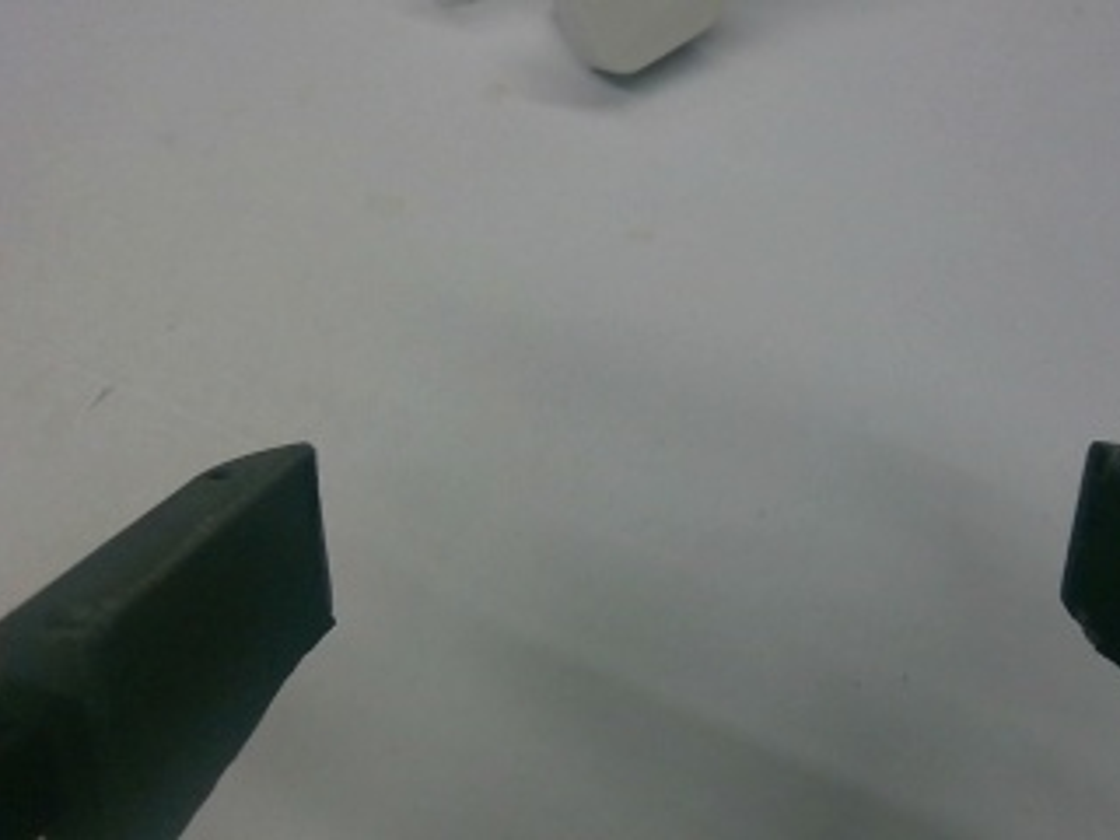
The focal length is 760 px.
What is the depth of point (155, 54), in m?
0.20
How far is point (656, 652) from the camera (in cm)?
12.8
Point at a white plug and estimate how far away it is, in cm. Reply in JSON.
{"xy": [614, 40], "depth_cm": 17.7}
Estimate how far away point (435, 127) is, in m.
0.18
